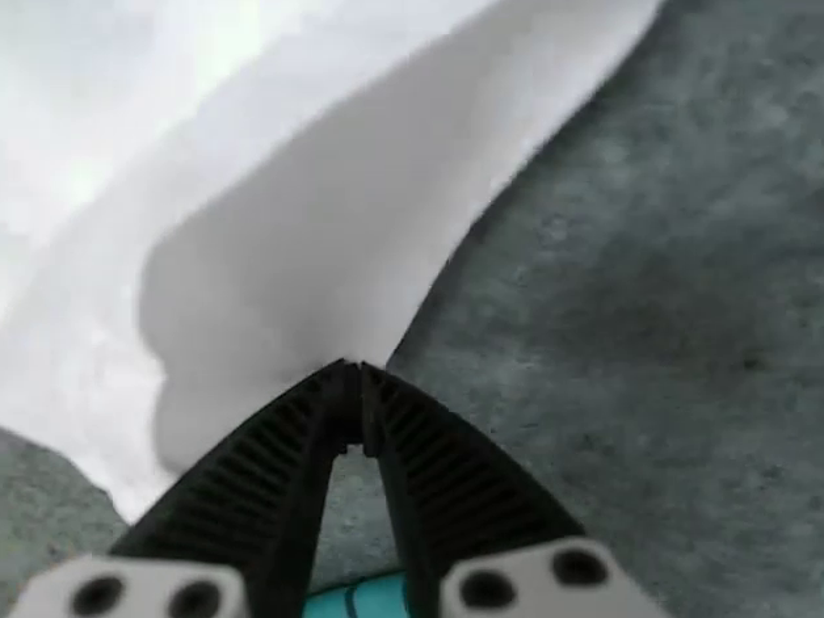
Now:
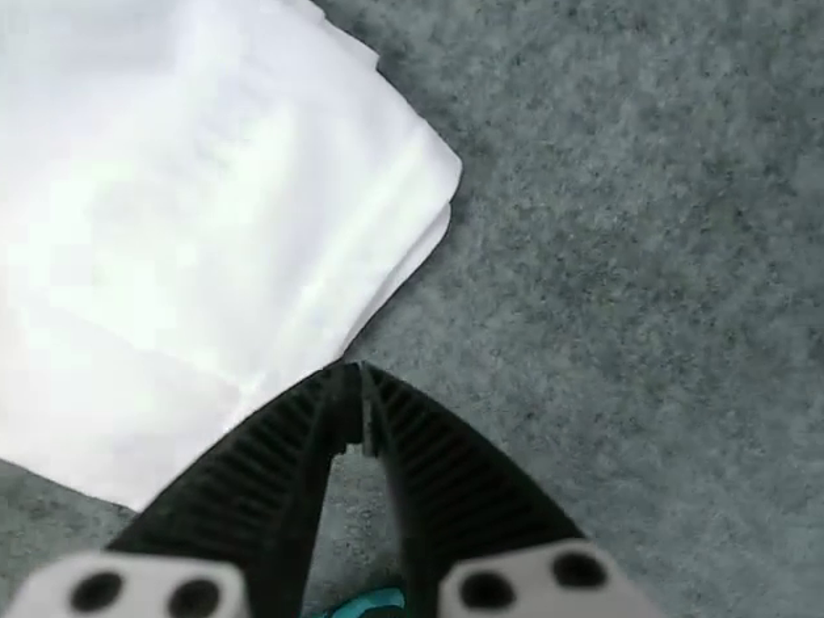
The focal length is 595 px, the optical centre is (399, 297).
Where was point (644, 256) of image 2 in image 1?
out of view
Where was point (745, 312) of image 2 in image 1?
out of view
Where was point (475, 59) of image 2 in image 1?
out of view
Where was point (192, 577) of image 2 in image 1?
on the gripper
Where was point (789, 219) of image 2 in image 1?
out of view
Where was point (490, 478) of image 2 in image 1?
on the gripper
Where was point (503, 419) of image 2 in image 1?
[703, 373]
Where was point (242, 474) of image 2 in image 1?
on the gripper
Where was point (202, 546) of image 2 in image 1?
on the gripper
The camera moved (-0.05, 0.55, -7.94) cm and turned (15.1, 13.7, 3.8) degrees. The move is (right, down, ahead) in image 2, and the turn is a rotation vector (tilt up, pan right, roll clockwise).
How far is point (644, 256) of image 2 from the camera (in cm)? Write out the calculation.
Match in image 1: out of view, so can't triangulate
Depth by eye ≈ 20.9 cm
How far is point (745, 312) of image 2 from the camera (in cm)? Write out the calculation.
Match in image 1: out of view, so can't triangulate
Depth by eye ≈ 22.2 cm
